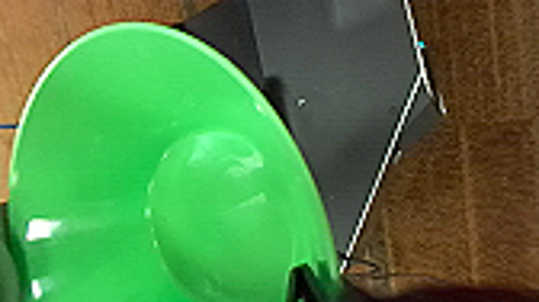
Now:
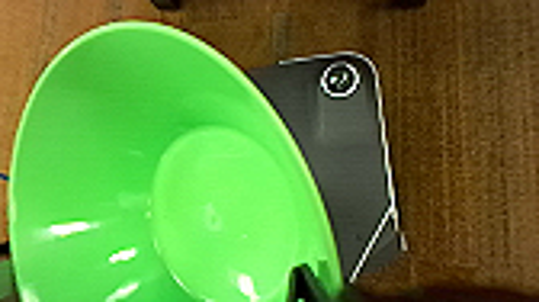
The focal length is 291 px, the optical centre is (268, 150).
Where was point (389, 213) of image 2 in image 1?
[420, 78]
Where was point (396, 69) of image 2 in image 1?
out of view
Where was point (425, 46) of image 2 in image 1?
out of view
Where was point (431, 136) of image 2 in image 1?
out of view
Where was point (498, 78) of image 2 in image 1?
out of view
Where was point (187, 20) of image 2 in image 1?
out of view
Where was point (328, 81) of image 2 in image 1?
out of view
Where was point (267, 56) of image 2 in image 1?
out of view
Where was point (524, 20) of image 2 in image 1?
out of view
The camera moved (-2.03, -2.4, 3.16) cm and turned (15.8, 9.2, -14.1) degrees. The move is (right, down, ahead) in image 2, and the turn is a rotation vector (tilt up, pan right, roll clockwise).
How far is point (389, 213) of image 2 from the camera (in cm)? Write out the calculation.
Same point in image 1: (420, 78)
Lens distortion: small
Without the rotation = (420, 78) rotated by (-15.8, -9.2, 14.1) degrees = (366, 191)
Parallax in x = 366 − 389 = -23 px
Pixels from centre = 366 − 268 = 98 px
Depth = (focal length × move right − pixels from centre × move ahead) / parallax = (291 × (-2.03) − 98 × 3.16) / (-23) = (-590.73 − 309.68) / (-23) = -900.41 / (-23) = 39.1 cm
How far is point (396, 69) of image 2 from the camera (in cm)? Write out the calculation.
Same point in image 1: out of view, so can't triangulate
Depth by eye ≈ 69.0 cm
